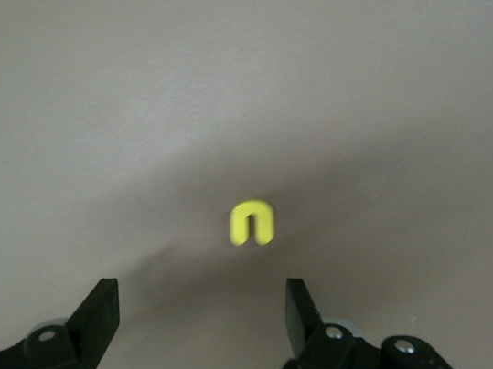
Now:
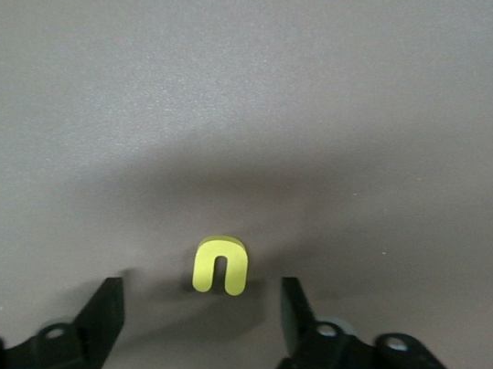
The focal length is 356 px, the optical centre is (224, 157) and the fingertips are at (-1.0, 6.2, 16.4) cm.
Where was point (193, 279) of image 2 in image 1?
[230, 236]
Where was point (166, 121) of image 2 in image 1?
[192, 122]
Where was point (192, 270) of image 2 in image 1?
[229, 229]
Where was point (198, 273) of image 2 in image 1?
[234, 230]
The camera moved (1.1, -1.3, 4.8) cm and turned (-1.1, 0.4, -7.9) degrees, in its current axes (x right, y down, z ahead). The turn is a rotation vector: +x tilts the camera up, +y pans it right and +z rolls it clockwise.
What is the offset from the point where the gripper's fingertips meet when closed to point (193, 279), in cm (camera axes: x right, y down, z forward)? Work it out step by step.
Same point in image 1: (230, 236)
Lens distortion: small
With the camera's turn undone = (230, 236) rotated by (1.1, -0.4, 7.9) degrees = (217, 229)
Parallax in y = 229 - 279 = -50 px
Pixels from centre = 229 - 157 = 72 px
Depth = (focal length × move down - pixels from centre × move ahead) / parallax = (356 × (-1.3) - 72 × 4.8) / (-50) = (-462.8 - 345.6) / (-50) = -808.4 / (-50) = 16.2 cm
Right of the camera = (x - centre x) × depth / focal length = (193 - 224) × 16.2 / 356 = -1.4 cm
Down from the camera = (y - centre y) × depth / focal length = (279 - 157) × 16.2 / 356 = 5.6 cm
From the fingertips = (right, down, depth) - fingertips = (-1.4, 5.6, 16.2) - (-1.0, 6.2, 16.4) = (-0.4, -0.6, -0.2) cm
Between the fingers? yes
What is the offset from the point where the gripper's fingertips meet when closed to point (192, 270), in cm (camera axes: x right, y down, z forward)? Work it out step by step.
Same point in image 1: (229, 229)
Lens distortion: small
With the camera's turn undone = (229, 229) rotated by (1.1, -0.4, 7.9) degrees = (217, 222)
Parallax in y = 222 - 270 = -48 px
Pixels from centre = 222 - 157 = 65 px
Depth = (focal length × move down - pixels from centre × move ahead) / parallax = (356 × (-1.3) - 65 × 4.8) / (-48) = (-462.8 - 312) / (-48) = -774.8 / (-48) = 16.1 cm
Right of the camera = (x - centre x) × depth / focal length = (192 - 224) × 16.1 / 356 = -1.4 cm
Down from the camera = (y - centre y) × depth / focal length = (270 - 157) × 16.1 / 356 = 5.1 cm
From the fingertips = (right, down, depth) - fingertips = (-1.4, 5.1, 16.1) - (-1.0, 6.2, 16.4) = (-0.4, -1.1, -0.3) cm
Between the fingers? maybe
